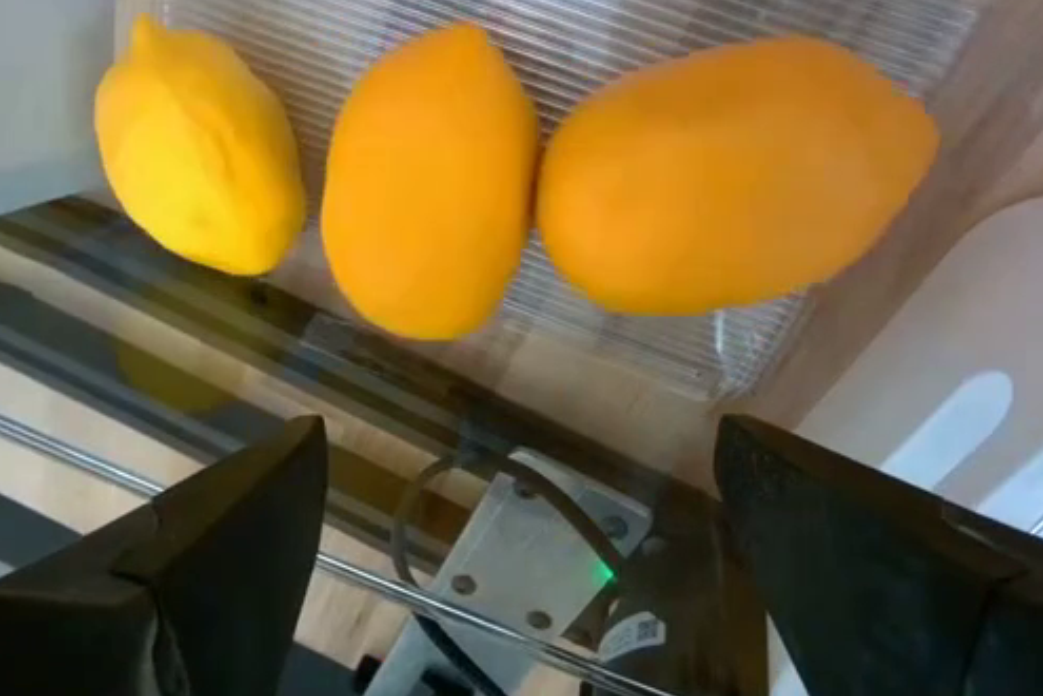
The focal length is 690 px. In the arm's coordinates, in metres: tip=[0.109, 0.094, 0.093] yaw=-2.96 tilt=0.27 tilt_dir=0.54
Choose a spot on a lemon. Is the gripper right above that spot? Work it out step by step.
Lemon: pixel (201, 146)
Where the gripper would land: (585, 247)
Error right in the picture ≈ -0.092 m
Error up in the picture ≈ 0.034 m
Picture right, in the arm's axes = (cos(yaw), sin(yaw)) = (cos(-2.96), sin(-2.96)) = (-0.984, -0.181)
Picture up, in the arm's axes = (-sin(yaw), cos(yaw)) = (0.181, -0.984)
Move = error right × picture right + error up × picture up = -0.092 × (-0.984, -0.181) + 0.034 × (0.181, -0.984) = (0.097, -0.017) m
Goal = tip + move = (0.109, 0.094) + (0.097, -0.017) = (0.206, 0.077) m
Length of the move = √(0.097² + (-0.017)²) = 0.098 m
Lined up (within 0.02 m)? 0.098 ≥ 0.02, so no
